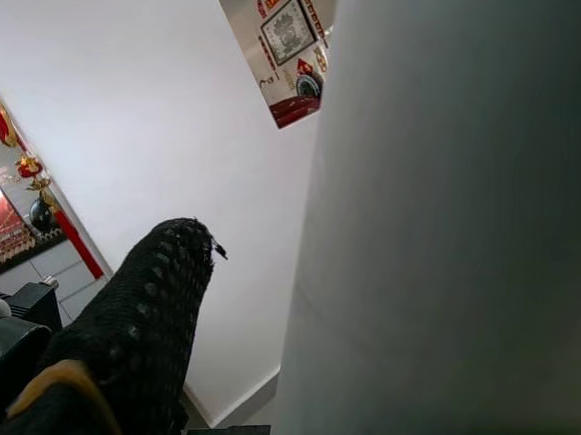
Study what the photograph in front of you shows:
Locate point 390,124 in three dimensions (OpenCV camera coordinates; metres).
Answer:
(0.013, -0.012, 0.051)

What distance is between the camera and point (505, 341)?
6.0cm

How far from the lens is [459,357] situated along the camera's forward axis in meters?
0.061

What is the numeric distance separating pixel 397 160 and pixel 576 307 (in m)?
0.034

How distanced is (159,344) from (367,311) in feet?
0.110

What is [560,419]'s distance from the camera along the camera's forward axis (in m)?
0.063

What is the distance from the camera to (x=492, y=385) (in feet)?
0.203

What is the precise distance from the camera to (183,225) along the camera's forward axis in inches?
3.45

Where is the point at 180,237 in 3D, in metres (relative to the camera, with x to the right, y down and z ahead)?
(-0.023, 0.004, 0.083)

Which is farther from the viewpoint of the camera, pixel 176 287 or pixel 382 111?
pixel 176 287

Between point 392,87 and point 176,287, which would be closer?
point 392,87

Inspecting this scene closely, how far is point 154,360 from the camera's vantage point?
64 mm

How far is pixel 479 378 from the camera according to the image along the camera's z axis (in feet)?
0.203

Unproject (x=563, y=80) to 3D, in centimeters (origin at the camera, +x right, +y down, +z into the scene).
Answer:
(3.1, -1.6, 4.6)

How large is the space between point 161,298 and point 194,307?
1.3 cm

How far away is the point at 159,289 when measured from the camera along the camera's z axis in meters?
0.071

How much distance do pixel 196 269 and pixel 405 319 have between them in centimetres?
4.3

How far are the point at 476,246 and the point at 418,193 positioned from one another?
1.1 centimetres

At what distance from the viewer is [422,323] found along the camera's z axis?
6.0 centimetres

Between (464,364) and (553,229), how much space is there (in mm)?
24
